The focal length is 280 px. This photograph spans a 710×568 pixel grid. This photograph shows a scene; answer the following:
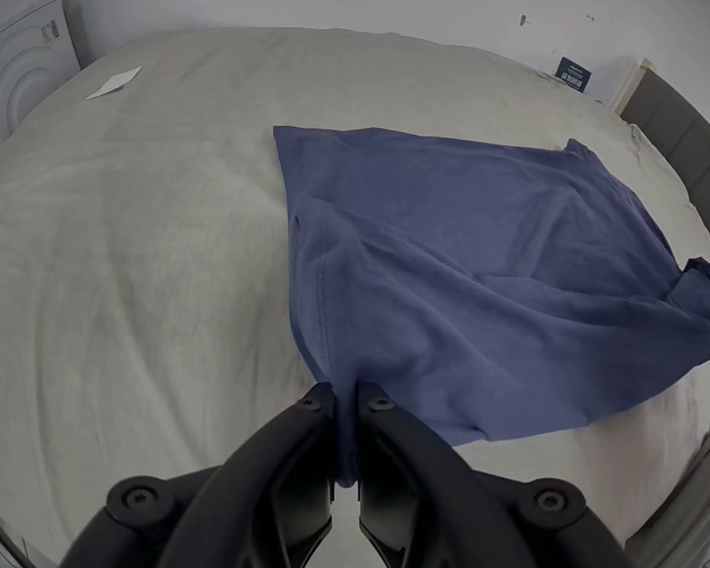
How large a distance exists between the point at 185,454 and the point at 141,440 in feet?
0.117

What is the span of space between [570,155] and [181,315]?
509 millimetres

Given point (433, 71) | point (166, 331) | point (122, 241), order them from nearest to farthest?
point (166, 331) < point (122, 241) < point (433, 71)

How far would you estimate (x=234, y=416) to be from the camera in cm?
16.2

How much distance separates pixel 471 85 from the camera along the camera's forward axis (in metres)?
0.453

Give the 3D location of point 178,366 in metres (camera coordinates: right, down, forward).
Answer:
(-0.121, 0.060, 0.168)

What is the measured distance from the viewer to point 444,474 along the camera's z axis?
57mm

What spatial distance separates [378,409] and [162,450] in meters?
0.164

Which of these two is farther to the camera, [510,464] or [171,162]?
[171,162]

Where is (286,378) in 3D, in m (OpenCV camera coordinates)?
(-0.045, 0.063, 0.179)

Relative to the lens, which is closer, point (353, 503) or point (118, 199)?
point (353, 503)

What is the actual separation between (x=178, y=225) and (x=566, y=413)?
1.202 feet

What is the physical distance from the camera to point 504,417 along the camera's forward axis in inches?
6.48

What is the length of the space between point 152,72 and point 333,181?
523 mm

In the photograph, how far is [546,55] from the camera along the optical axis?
63.3 centimetres

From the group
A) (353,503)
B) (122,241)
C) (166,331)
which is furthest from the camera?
(122,241)

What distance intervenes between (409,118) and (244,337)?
33.7 cm

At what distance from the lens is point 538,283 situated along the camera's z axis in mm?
213

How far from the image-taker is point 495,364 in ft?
0.583

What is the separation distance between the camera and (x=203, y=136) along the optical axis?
26.8 centimetres

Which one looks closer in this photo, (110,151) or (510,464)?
(510,464)

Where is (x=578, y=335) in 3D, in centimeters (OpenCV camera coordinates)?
(18.9, 4.8, 19.0)

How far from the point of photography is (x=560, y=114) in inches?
19.11
